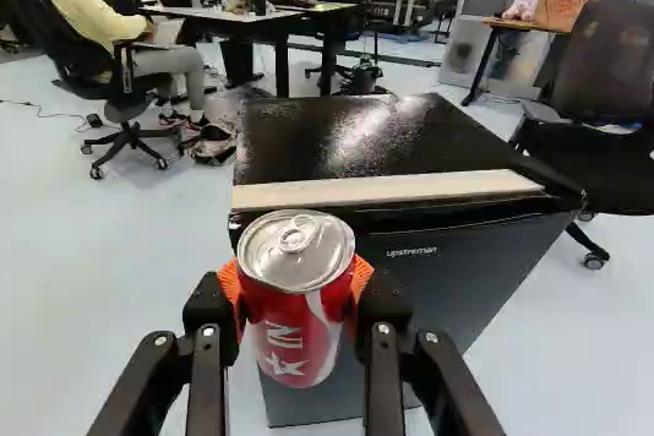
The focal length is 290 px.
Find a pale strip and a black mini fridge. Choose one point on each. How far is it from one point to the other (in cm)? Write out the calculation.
Pale strip: pixel (383, 190), depth ≈ 39.5 cm
Black mini fridge: pixel (469, 272), depth ≈ 43.5 cm
Difference in the image plane ≈ 18.5 cm
Depth difference = 43.5 - 39.5 = 4.0 cm
Total distance = √(difference in the image plane² + depth difference²) = √(18.5² + 4.0²) = 18.9 cm
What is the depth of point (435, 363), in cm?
11.0
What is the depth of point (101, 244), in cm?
141.0
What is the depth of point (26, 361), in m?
0.978
